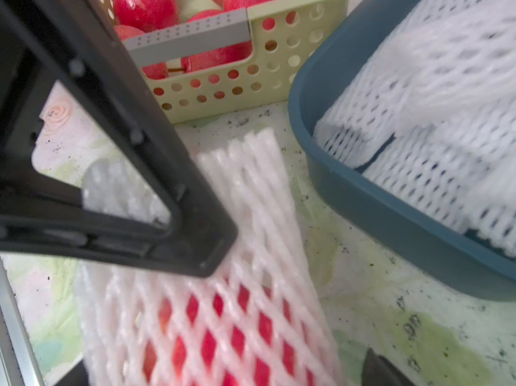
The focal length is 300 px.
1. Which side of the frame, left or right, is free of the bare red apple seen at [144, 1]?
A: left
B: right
B: right
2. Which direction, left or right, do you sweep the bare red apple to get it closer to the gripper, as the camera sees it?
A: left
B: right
B: right
